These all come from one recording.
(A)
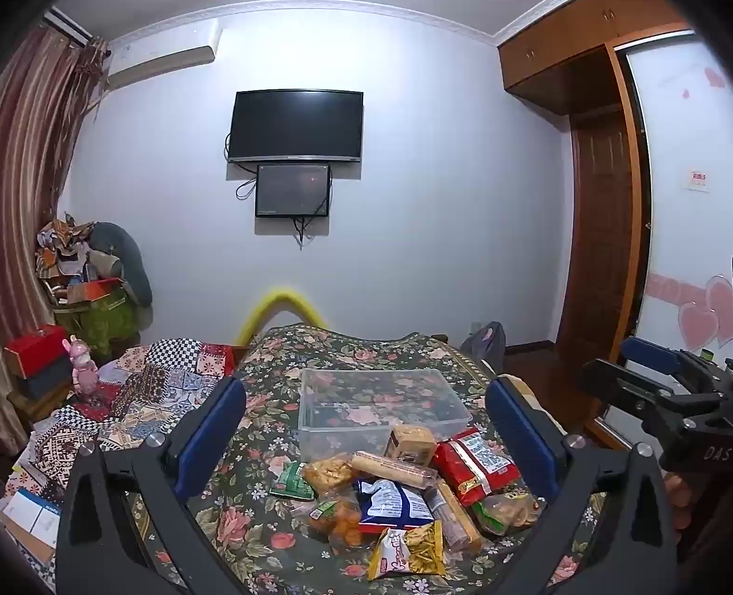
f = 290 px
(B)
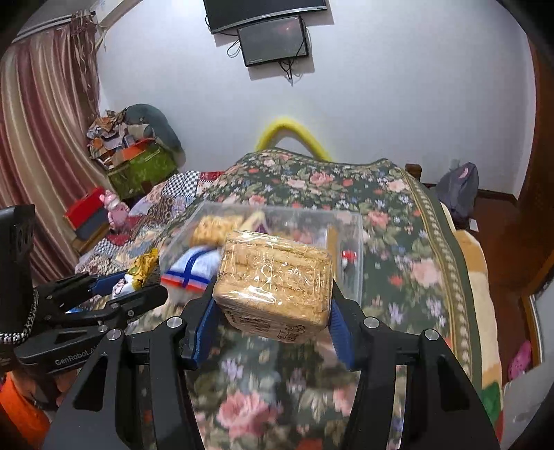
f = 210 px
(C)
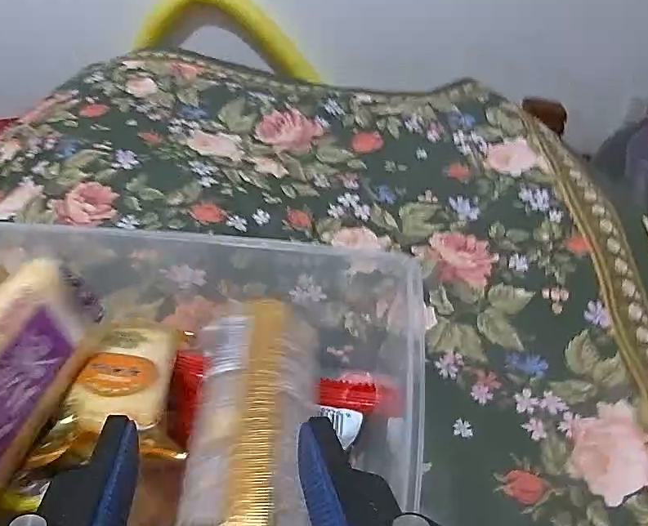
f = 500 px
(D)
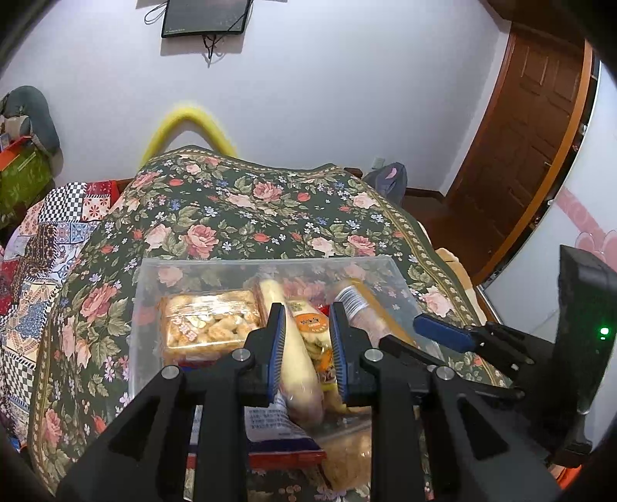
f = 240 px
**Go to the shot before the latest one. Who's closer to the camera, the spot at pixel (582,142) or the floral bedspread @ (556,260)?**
the floral bedspread @ (556,260)

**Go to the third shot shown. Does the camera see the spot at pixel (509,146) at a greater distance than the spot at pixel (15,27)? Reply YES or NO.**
NO

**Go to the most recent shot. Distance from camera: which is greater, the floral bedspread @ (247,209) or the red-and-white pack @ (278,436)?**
the floral bedspread

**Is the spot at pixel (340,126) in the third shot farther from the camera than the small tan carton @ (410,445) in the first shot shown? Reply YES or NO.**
YES

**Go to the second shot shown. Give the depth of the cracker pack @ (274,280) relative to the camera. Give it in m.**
around 0.09 m

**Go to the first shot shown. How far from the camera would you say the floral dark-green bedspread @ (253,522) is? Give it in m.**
around 0.24 m

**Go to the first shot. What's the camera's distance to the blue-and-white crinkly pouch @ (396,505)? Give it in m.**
around 0.25 m

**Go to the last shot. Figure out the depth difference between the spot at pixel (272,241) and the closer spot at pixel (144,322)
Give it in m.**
around 0.21 m

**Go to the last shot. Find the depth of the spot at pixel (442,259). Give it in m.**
around 0.40 m

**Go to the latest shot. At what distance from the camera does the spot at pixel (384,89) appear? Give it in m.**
around 1.16 m

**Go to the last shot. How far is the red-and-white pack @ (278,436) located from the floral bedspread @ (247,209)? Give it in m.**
around 0.36 m

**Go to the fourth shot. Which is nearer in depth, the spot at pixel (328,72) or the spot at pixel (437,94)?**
the spot at pixel (328,72)

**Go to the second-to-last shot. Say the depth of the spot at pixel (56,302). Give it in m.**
around 0.16 m

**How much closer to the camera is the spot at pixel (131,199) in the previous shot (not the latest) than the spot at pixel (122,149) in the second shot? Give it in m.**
0.85 m

